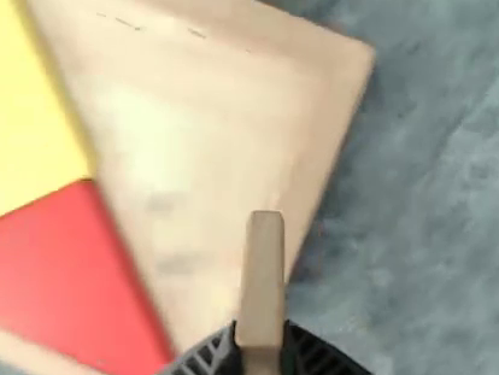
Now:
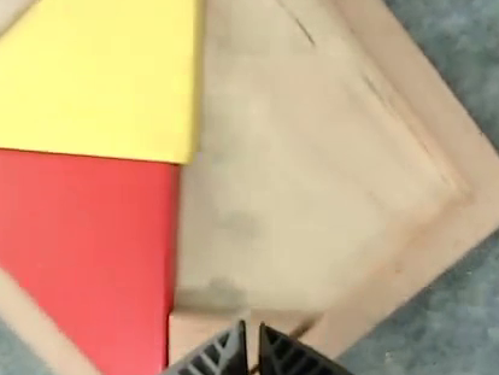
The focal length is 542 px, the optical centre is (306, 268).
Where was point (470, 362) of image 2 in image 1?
[429, 304]
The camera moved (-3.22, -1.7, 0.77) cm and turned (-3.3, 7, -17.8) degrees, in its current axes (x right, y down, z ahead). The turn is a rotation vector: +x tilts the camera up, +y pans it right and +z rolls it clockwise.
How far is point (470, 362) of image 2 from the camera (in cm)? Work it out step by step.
Match in image 1: (429, 304)
Lens distortion: small
With the camera's turn undone = (429, 304) rotated by (3.3, -7, 17.8) degrees = (350, 298)
Parallax in x = 350 - 470 = -120 px
Pixels from centre = 350 - 306 = 44 px
Depth = (focal length * move right - pixels from centre * move ahead) / parallax = (542 * (-3.22) - 44 * 0.77) / (-120) = (-1745.24 - 33.88) / (-120) = -1779.12 / (-120) = 14.8 cm
